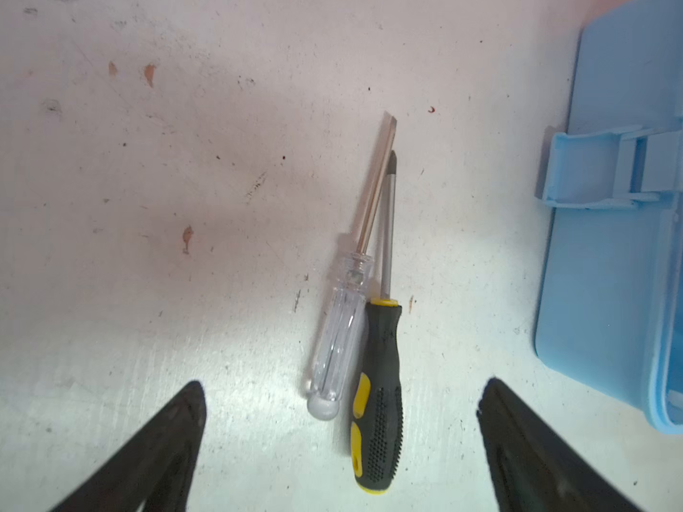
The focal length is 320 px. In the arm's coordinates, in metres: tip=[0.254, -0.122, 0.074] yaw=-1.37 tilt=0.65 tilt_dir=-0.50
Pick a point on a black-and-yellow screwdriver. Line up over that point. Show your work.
Black-and-yellow screwdriver: at (383, 330)
Spot straight below the gripper: (275, 336)
Offset right in the image ≈ 0.051 m
Offset up in the image ≈ -0.001 m
Image right, in the arm's axes = (cos(yaw), sin(yaw)) = (cos(-1.37), sin(-1.37)) = (0.199, -0.980)
Image up, in the arm's axes = (-sin(yaw), cos(yaw)) = (0.980, 0.199)
Move = offset right × image right + offset up × image up = 0.051 × (0.199, -0.980) + (-0.001) × (0.980, 0.199) = (0.009, -0.050) m
New position = tip + move = (0.254, -0.122) + (0.009, -0.050) = (0.263, -0.172) m
Distance to move = √(0.009² + (-0.050)²) = 0.051 m
Lined up already (within 0.02 m)? 0.051 ≥ 0.02, so no
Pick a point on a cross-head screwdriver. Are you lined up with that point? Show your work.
Cross-head screwdriver: at (377, 394)
Spot straight below the gripper: (275, 336)
Offset right in the image ≈ 0.044 m
Offset up in the image ≈ -0.028 m
Image right, in the arm's axes = (cos(yaw), sin(yaw)) = (cos(-1.37), sin(-1.37)) = (0.199, -0.980)
Image up, in the arm's axes = (-sin(yaw), cos(yaw)) = (0.980, 0.199)
Move = offset right × image right + offset up × image up = 0.044 × (0.199, -0.980) + (-0.028) × (0.980, 0.199) = (-0.019, -0.049) m
New position = tip + move = (0.254, -0.122) + (-0.019, -0.049) = (0.235, -0.171) m
Distance to move = √((-0.019)² + (-0.049)²) = 0.053 m
Lined up (within 0.02 m)? 0.053 ≥ 0.02, so no
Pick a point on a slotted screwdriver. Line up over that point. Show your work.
Slotted screwdriver: at (337, 339)
Spot straight below the gripper: (275, 336)
Offset right in the image ≈ 0.028 m
Offset up in the image ≈ -0.003 m
Image right, in the arm's axes = (cos(yaw), sin(yaw)) = (cos(-1.37), sin(-1.37)) = (0.199, -0.980)
Image up, in the arm's axes = (-sin(yaw), cos(yaw)) = (0.980, 0.199)
Move = offset right × image right + offset up × image up = 0.028 × (0.199, -0.980) + (-0.003) × (0.980, 0.199) = (0.003, -0.028) m
New position = tip + move = (0.254, -0.122) + (0.003, -0.028) = (0.257, -0.150) m
Distance to move = √(0.003² + (-0.028)²) = 0.028 m
Lined up already (within 0.02 m)? 0.028 ≥ 0.02, so no
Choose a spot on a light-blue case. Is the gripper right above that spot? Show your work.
Light-blue case: at (624, 261)
Spot straight below the gripper: (275, 336)
Offset right in the image ≈ 0.192 m
Offset up in the image ≈ 0.028 m
Image right, in the arm's axes = (cos(yaw), sin(yaw)) = (cos(-1.37), sin(-1.37)) = (0.199, -0.980)
Image up, in the arm's axes = (-sin(yaw), cos(yaw)) = (0.980, 0.199)
Move = offset right × image right + offset up × image up = 0.192 × (0.199, -0.980) + 0.028 × (0.980, 0.199) = (0.066, -0.183) m
New position = tip + move = (0.254, -0.122) + (0.066, -0.183) = (0.320, -0.305) m
Distance to move = √(0.066² + (-0.183)²) = 0.195 m
Lined up (within 0.02 m)? 0.195 ≥ 0.02, so no
